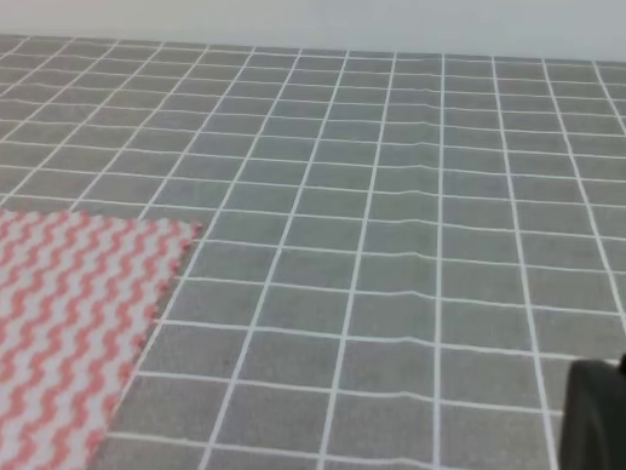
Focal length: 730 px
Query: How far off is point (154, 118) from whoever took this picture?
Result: 51.3 cm
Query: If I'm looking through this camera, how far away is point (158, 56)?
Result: 62.0 cm
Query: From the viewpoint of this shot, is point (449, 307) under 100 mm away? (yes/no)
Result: No
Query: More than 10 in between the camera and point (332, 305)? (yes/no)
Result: Yes
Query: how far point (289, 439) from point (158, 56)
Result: 43.5 cm
